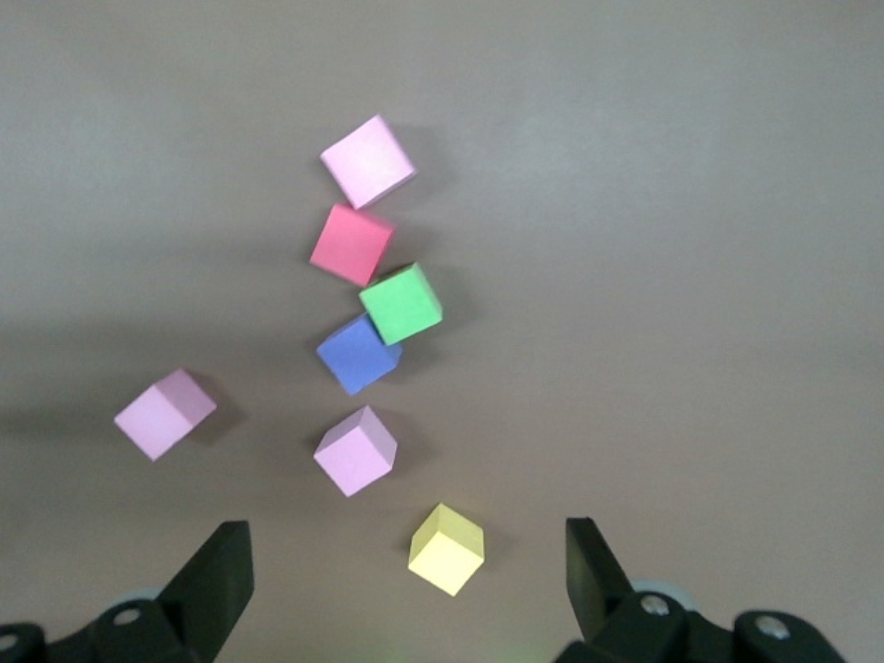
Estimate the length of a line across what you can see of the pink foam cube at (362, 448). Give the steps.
True size ≈ 7.8 cm
Opposite edges: (328, 474), (386, 430)
Size in the image = √((386 - 328)² + (474 - 430)²) = 73 px
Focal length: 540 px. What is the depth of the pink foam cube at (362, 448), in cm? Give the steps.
Distance = focal length · true size / size in the image = 540 · 7.8 / 73 = 57.7 cm
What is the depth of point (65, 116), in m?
0.54
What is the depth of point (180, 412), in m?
0.55
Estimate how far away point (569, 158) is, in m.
0.54
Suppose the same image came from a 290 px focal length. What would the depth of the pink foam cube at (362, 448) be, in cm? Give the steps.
Distance = focal length · true size / size in the image = 290 · 7.8 / 73 = 31.0 cm
